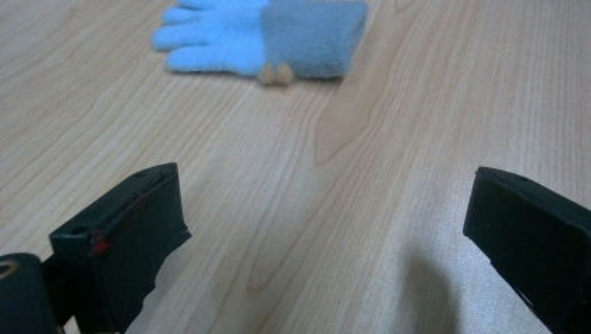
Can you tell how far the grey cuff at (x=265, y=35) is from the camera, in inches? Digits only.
6.6
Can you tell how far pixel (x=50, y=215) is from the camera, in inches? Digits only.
5.1
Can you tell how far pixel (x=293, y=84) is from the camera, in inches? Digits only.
6.5
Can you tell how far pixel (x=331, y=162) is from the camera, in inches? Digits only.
5.3
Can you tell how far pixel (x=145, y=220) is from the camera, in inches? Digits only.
2.9
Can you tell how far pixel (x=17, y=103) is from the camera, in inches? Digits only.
6.7
